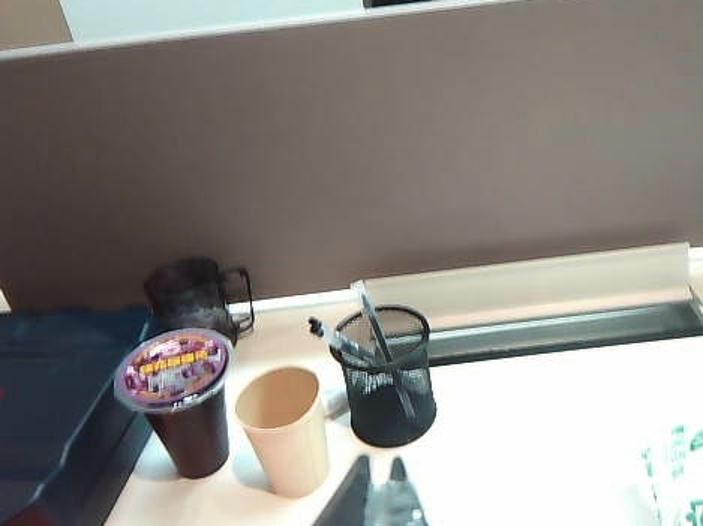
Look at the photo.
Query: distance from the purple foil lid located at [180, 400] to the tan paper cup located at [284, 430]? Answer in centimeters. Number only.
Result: 8.9
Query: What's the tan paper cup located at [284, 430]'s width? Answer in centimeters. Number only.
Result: 6.0
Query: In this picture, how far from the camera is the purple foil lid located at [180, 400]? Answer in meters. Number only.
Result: 0.548
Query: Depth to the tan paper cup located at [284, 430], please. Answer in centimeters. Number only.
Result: 53.4
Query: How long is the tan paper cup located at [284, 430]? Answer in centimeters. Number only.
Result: 10.8
